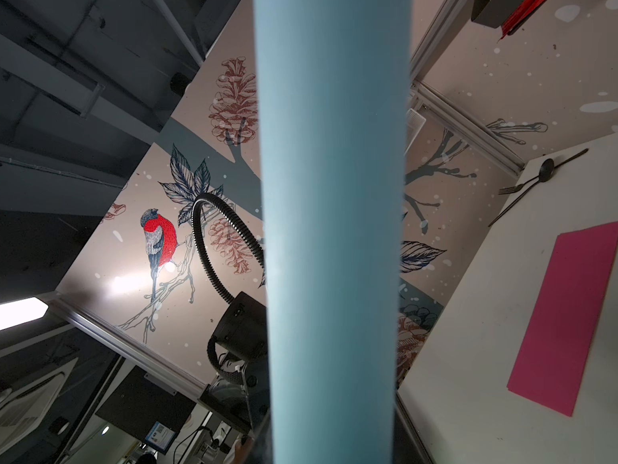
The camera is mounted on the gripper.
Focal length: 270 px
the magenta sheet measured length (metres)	0.30
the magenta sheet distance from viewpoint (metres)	0.41
